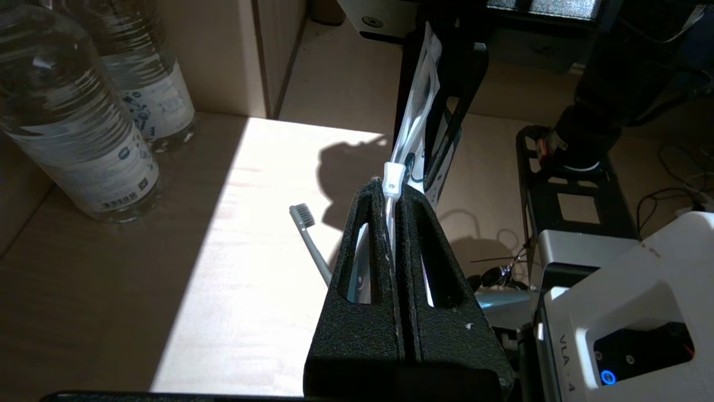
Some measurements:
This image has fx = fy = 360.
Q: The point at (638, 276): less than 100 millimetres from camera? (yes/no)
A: no
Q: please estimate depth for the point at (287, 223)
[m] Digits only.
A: 0.327
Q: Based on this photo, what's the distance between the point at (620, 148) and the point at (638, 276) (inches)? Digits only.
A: 59.1
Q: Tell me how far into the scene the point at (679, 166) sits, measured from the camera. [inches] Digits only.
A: 57.7
